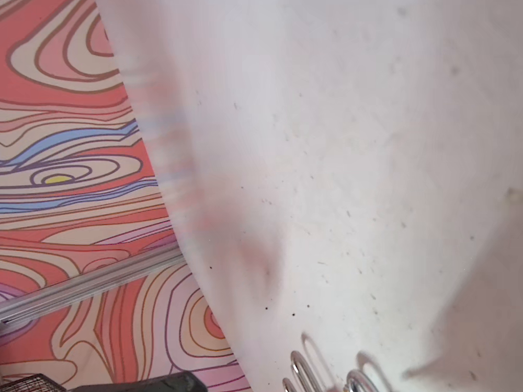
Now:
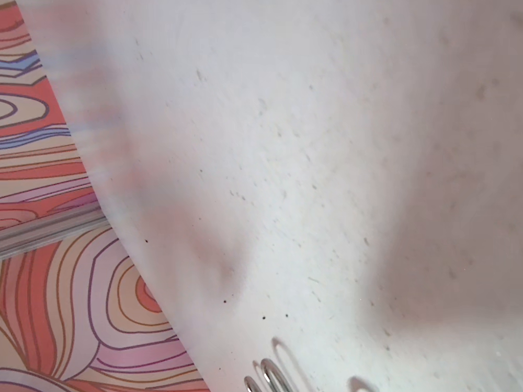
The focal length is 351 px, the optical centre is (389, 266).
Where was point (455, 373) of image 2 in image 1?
[421, 320]
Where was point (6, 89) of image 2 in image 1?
[113, 151]
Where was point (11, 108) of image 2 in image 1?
[115, 166]
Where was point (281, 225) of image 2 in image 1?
[296, 219]
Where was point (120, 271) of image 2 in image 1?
[191, 302]
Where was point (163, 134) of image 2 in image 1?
[217, 163]
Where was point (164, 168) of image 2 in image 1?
[219, 193]
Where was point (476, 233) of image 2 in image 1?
[410, 182]
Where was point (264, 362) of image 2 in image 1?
[293, 354]
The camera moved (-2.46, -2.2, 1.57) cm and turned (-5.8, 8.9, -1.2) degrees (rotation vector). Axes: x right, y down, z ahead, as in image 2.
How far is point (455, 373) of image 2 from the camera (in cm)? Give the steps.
Match in image 1: (421, 320)
Lens distortion: small, but non-square pixels can throw off triangulation
Estimated depth: about 9.2 cm
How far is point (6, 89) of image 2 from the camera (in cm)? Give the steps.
Match in image 1: (113, 151)
Lens distortion: small, but non-square pixels can throw off triangulation
Estimated depth: about 45.9 cm
